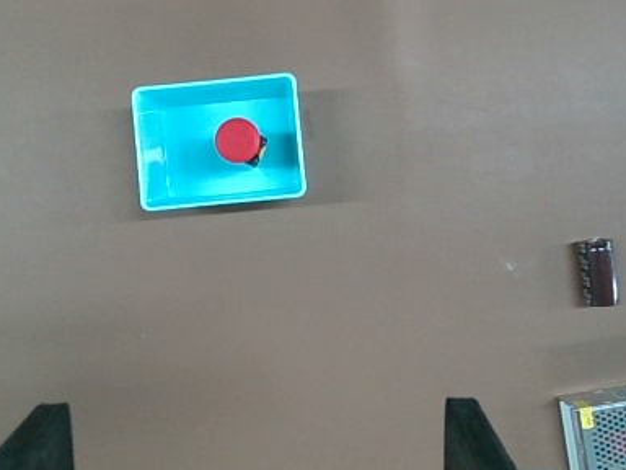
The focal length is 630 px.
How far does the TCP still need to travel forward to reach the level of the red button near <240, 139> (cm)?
37.5

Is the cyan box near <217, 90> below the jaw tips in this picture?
no

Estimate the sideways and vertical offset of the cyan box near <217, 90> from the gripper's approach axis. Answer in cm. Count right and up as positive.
-6.6, 10.4

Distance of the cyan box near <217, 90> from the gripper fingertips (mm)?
436

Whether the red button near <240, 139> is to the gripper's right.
no

